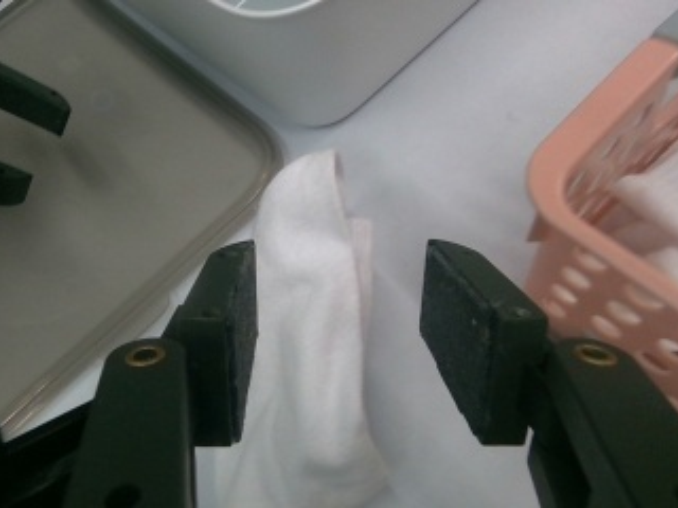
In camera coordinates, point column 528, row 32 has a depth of 253 mm.
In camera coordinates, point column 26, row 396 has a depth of 209 mm.
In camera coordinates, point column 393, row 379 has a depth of 190 mm.
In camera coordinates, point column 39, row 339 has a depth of 222 mm.
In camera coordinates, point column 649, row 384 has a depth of 66 mm.
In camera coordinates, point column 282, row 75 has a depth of 211 mm.
